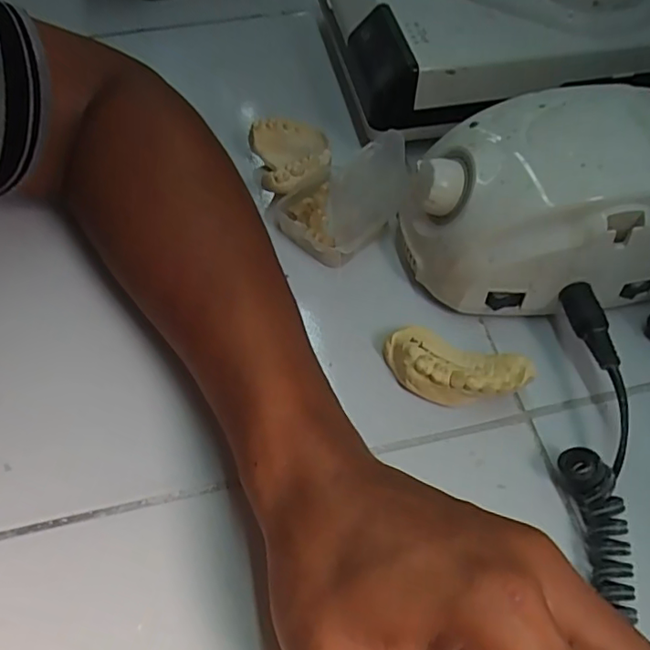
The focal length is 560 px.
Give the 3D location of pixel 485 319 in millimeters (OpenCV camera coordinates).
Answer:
(88, -3, 311)

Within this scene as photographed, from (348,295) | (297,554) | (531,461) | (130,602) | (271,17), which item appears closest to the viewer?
(297,554)

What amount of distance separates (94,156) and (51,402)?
0.125 meters

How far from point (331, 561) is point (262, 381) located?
76mm

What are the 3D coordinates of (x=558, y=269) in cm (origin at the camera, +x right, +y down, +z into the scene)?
(11.5, -2.7, 27.8)

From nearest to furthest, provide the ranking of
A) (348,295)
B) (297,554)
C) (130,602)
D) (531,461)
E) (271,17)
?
(297,554) → (130,602) → (531,461) → (348,295) → (271,17)

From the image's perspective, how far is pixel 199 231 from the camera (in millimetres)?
260

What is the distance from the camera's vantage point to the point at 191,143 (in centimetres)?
28.7

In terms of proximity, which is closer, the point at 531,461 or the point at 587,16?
the point at 531,461

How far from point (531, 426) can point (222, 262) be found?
0.556 feet

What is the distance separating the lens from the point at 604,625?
6.66 inches

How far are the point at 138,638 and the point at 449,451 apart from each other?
15.7 centimetres

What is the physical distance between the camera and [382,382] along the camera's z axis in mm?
293

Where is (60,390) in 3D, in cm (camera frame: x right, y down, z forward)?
(-13.3, 3.3, 28.5)

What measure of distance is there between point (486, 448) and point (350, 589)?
0.401 feet

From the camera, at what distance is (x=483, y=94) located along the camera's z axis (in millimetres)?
335

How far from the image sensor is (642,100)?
284mm

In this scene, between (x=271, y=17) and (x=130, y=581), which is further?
(x=271, y=17)

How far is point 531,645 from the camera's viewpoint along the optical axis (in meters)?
0.153

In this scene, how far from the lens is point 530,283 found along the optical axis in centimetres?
28.3

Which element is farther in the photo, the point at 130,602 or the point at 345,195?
the point at 345,195

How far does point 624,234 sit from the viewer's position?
0.877 feet
